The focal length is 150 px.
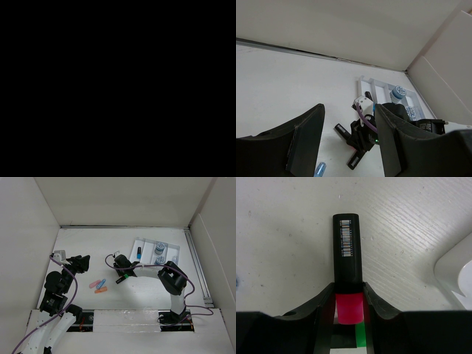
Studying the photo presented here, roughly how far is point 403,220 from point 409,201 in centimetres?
1.9

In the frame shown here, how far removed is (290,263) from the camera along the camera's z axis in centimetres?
14.8

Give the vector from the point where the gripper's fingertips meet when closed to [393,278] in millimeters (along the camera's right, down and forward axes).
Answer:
(46, -7, 4)

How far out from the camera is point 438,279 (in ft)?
0.49

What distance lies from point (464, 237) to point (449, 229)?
0.02 m

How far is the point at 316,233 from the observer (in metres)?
0.14

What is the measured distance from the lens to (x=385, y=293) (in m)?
0.16

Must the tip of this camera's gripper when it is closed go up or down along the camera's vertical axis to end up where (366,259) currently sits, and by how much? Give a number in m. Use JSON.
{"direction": "up", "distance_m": 0.027}

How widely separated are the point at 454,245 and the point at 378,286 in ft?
0.29

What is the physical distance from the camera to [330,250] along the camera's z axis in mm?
147

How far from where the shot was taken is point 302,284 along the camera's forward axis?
15.3cm

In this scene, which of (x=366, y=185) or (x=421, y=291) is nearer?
(x=366, y=185)

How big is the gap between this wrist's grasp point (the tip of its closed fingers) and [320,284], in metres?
0.03

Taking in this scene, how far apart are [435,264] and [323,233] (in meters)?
0.12

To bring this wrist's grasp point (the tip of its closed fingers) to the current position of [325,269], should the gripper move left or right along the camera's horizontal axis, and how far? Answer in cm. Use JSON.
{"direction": "left", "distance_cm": 2.5}

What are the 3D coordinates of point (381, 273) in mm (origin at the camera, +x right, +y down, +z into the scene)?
(28, 7, 152)

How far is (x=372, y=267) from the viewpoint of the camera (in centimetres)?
15.1

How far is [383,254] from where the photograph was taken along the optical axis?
0.15 m

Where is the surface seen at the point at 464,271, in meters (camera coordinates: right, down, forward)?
(0.093, 0.005, 0.123)

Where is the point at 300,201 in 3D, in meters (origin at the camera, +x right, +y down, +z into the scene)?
(-0.052, -0.062, 0.138)

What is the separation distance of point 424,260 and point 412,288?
0.03m

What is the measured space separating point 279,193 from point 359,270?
0.344ft

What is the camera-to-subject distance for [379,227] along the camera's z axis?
0.471ft
